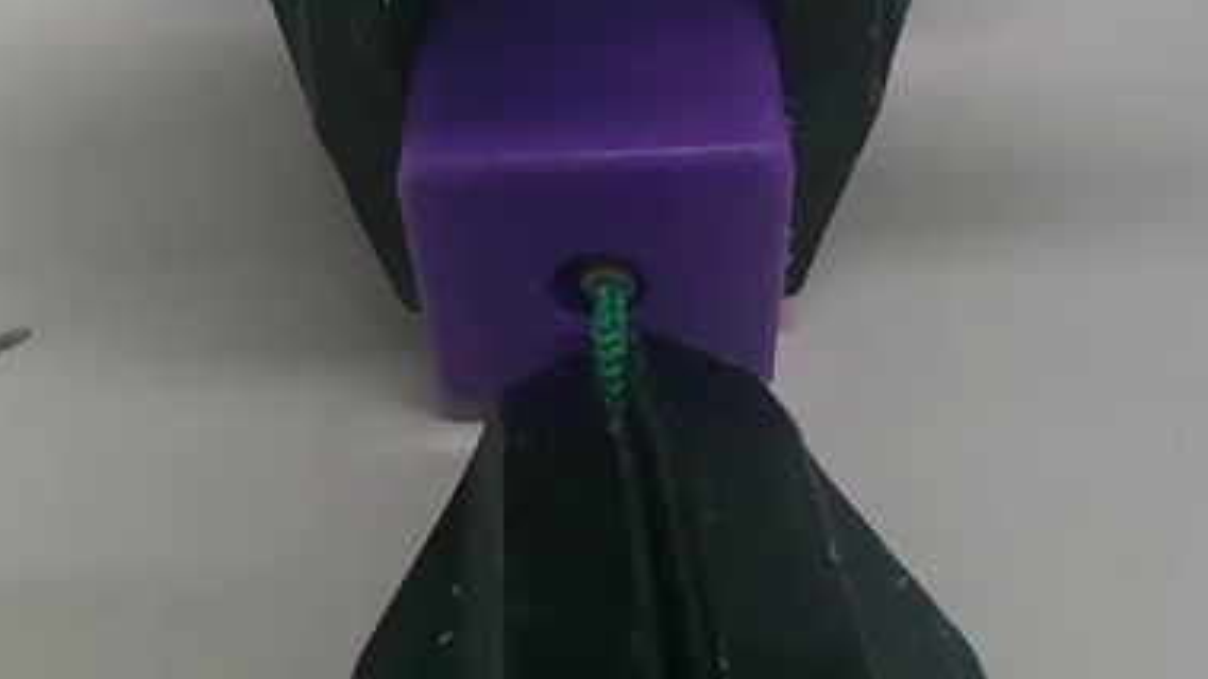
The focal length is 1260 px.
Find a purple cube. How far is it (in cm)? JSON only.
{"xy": [604, 167], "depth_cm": 9.1}
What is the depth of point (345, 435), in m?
0.110
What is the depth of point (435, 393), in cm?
11.2
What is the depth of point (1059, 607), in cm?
9.7
